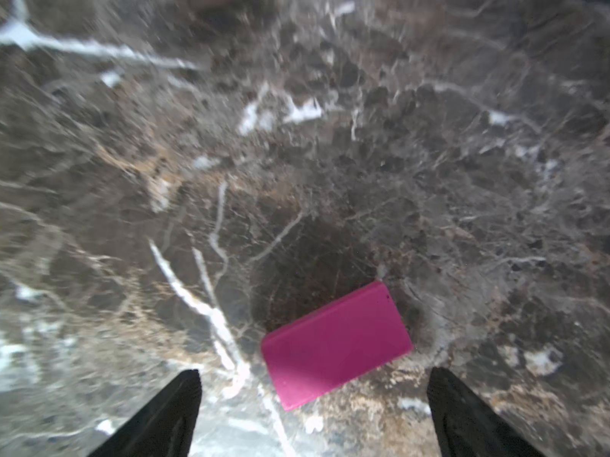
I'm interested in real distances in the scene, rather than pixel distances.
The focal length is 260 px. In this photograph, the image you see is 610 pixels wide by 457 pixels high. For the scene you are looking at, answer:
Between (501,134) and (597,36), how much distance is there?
71 mm

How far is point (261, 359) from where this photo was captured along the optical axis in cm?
12.4

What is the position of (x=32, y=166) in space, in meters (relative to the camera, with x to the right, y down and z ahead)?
(-0.144, -0.030, 0.139)

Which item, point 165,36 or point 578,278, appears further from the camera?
point 165,36

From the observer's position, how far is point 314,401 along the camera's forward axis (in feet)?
0.395

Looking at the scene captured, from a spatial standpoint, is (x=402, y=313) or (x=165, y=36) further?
(x=165, y=36)

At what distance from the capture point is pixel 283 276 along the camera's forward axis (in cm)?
12.7

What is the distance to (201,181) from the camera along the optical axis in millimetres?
133

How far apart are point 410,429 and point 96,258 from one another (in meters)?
0.173

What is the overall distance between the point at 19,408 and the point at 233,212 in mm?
138

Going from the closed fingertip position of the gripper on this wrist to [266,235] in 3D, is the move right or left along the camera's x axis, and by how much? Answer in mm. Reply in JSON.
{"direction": "left", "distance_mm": 22}

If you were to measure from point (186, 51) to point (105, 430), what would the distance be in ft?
0.602

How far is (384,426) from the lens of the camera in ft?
0.386

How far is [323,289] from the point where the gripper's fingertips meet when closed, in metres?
0.041

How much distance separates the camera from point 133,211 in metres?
0.134

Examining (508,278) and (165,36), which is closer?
(508,278)

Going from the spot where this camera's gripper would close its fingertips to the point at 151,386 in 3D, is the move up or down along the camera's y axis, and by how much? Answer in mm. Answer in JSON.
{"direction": "down", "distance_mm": 19}

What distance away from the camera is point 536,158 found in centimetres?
12.7

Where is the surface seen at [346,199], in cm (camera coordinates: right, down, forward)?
(2.1, -1.3, 12.9)

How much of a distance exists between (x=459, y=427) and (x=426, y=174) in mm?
98

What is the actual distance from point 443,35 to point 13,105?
232 mm

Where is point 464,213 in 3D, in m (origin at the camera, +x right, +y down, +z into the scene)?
(0.079, -0.007, 0.126)

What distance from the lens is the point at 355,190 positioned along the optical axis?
5.09 inches

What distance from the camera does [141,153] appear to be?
13.7cm

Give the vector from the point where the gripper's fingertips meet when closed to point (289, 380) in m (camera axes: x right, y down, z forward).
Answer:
(-0.009, 0.007, 0.014)
